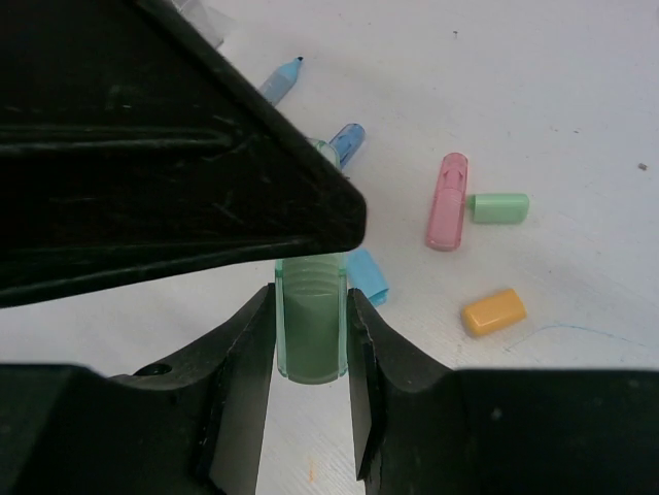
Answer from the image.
3D dist the point at (x=480, y=258) to the point at (x=109, y=217) - 11.3 inches
the point at (x=3, y=356) depth (from camera) - 14.7 inches
the point at (x=522, y=337) camera range - 11.4 inches
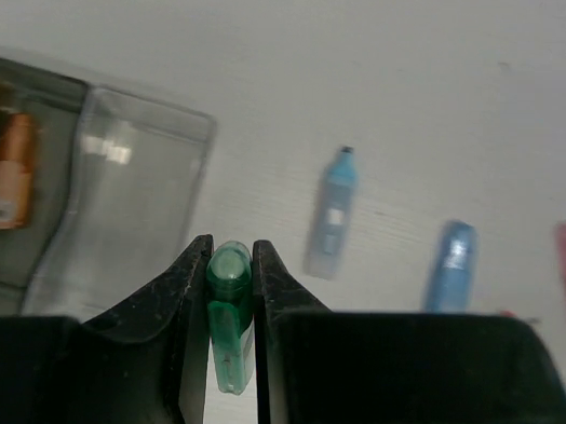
3D dist the point at (x=110, y=141) to the point at (x=524, y=124) - 13.3 inches
the point at (x=110, y=141) depth (from camera) - 12.3 inches
the point at (x=229, y=273) camera range - 4.5 inches
